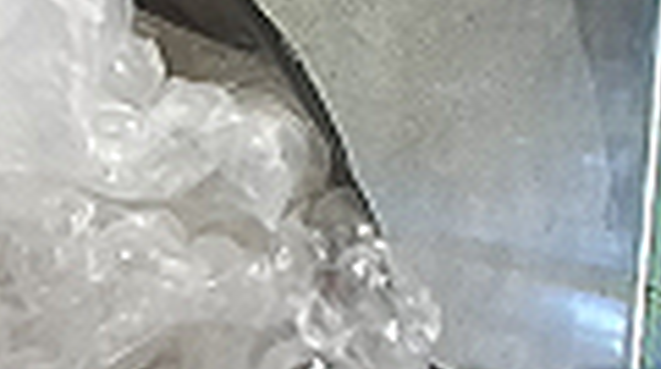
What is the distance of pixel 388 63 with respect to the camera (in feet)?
3.389

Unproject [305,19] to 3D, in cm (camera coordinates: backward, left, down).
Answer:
(-85.7, 4.4, -28.9)

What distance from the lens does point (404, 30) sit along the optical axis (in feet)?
3.470

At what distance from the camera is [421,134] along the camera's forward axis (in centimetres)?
115.0

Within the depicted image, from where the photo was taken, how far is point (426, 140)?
116.7 centimetres

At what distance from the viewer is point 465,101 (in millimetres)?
1271

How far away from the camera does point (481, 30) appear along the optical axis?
4.217 feet

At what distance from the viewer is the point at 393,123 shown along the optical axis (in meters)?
1.071

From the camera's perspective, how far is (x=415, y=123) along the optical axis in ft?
3.709

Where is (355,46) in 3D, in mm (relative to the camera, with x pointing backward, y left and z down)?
(-956, -48, -267)
